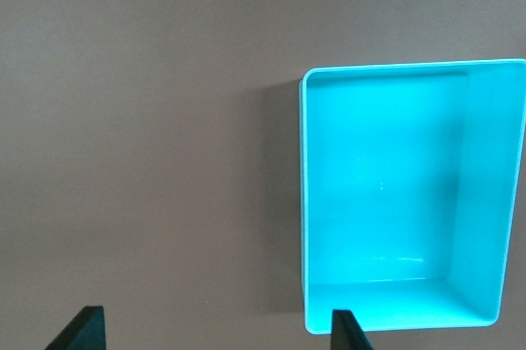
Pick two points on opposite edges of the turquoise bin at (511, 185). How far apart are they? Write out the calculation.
Actual size ≈ 24.3 cm
Edge pixels: (300, 200), (516, 194)
Size in the image = sqrt((516 - 300)^2 + (200 - 194)^2) = 216 px
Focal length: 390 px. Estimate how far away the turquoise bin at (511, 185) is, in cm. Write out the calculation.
Distance = focal length * actual size / size in the image = 390 * 24.3 / 216 = 43.9 cm
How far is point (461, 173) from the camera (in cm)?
52.4
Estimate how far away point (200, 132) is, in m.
0.518
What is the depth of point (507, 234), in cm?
44.5
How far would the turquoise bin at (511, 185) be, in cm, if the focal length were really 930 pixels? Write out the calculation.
Distance = focal length * actual size / size in the image = 930 * 24.3 / 216 = 104.6 cm
